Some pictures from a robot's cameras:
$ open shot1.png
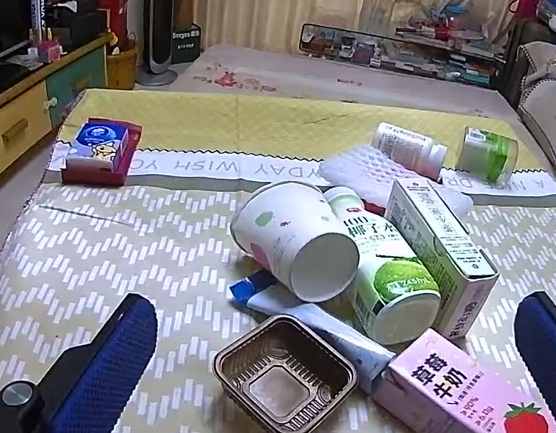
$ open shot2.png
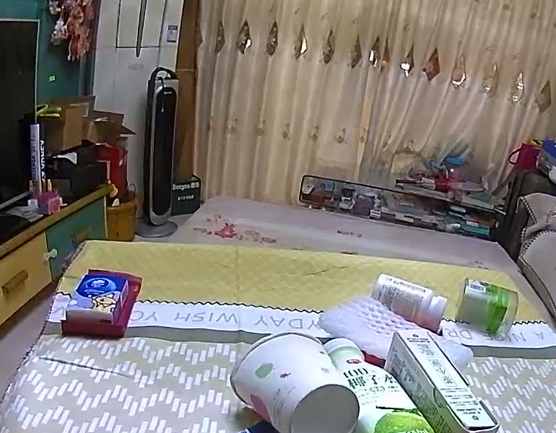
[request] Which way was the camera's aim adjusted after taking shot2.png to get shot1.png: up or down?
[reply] down
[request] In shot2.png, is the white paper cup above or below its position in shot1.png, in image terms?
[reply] below
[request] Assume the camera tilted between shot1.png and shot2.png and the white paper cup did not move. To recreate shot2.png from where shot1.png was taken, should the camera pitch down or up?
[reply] up
